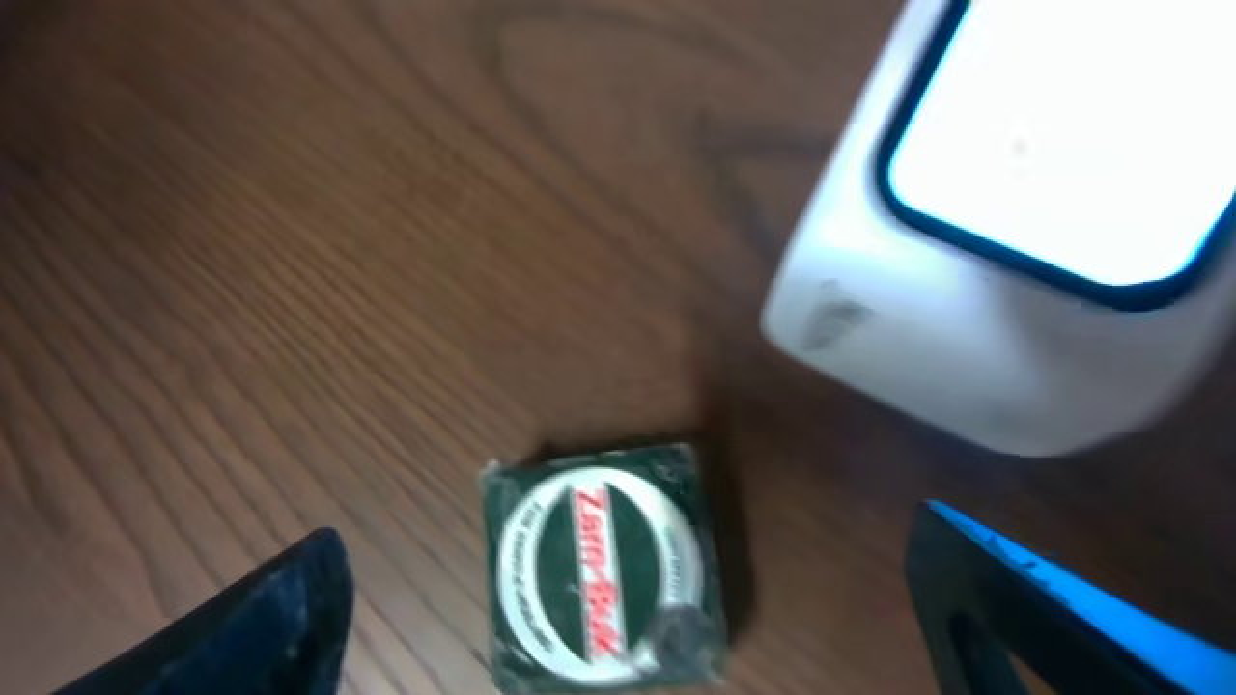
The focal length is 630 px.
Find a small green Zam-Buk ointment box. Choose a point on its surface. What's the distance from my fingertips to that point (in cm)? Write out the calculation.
Where the fingertips would meet: at (611, 575), depth ≈ 9.5 cm
Small green Zam-Buk ointment box: at (607, 618), depth ≈ 16.7 cm
Forward = object depth - fingertip depth = 16.7 - 9.5 = 7.2 cm
Right of the fingertips ≈ -0.1 cm
Down from the fingertips ≈ 3.9 cm
Total distance = sqrt(forward^2 + right^2 + down^2) = sqrt(7.2^2 + (-0.1)^2 + 3.9^2) = 8.2 cm
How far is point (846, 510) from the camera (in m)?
0.188
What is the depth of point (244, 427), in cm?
22.3
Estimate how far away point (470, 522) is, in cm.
20.3
